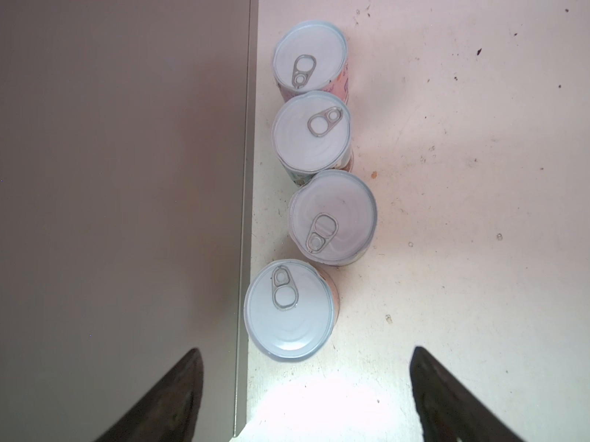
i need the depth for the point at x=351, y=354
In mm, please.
around 237 millimetres

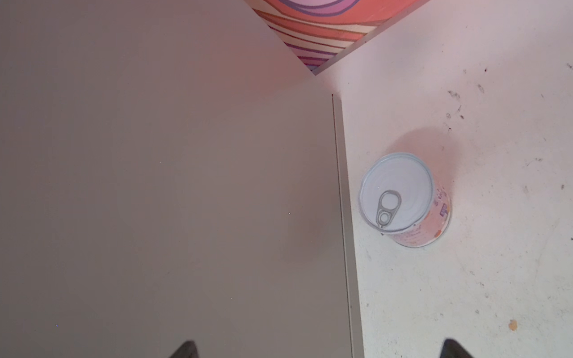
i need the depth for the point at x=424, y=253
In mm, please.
around 293 millimetres

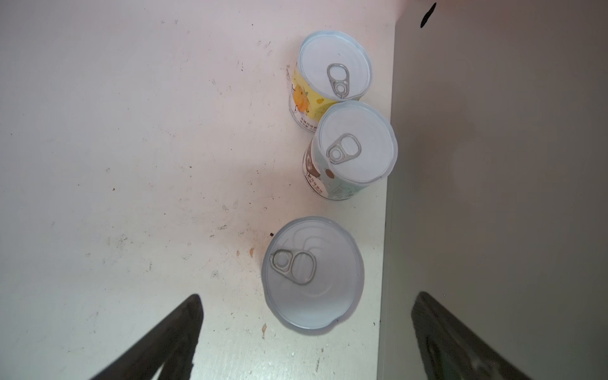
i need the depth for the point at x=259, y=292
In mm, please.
around 194 millimetres

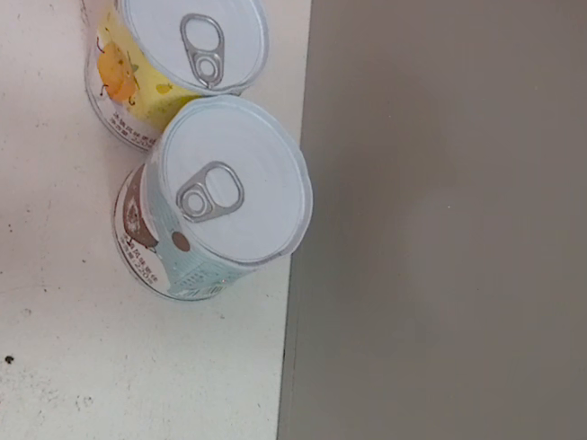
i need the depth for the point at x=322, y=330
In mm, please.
around 295 millimetres

